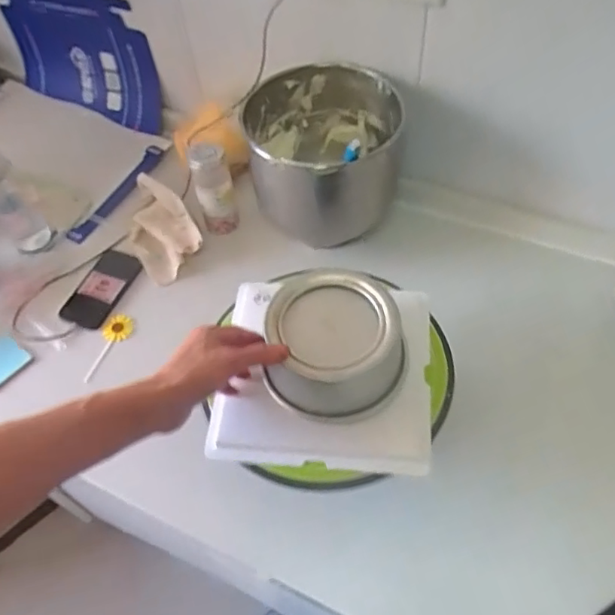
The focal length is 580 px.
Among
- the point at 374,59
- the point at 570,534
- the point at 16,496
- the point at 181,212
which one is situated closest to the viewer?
the point at 16,496

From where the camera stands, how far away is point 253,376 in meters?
0.652

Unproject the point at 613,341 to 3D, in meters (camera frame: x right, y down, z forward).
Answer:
(0.428, 0.049, 0.802)

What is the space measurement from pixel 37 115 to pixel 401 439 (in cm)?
98.4

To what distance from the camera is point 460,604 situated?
62.5cm

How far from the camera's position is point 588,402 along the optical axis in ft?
2.458

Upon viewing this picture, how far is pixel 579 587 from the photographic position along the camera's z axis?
2.034ft

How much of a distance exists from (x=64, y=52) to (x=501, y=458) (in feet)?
3.475

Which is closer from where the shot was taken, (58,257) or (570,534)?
(570,534)

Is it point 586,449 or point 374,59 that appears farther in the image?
point 374,59

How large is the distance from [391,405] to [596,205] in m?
0.462

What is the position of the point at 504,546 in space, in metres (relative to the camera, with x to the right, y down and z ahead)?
(0.225, 0.275, 0.641)

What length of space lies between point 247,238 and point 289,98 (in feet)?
0.739

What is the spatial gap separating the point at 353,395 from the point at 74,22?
874 mm

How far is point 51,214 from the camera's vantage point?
100.3cm

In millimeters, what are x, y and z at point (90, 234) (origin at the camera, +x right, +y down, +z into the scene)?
(-367, -121, 991)

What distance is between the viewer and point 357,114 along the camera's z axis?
92.4cm

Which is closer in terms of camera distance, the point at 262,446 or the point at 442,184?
the point at 262,446

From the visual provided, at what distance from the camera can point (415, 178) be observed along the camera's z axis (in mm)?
930

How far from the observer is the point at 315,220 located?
89.8 centimetres

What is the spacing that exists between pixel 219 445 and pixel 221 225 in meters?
0.445

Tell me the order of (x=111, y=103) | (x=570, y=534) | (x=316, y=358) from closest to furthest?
(x=316, y=358)
(x=570, y=534)
(x=111, y=103)

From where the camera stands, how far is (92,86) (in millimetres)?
1144
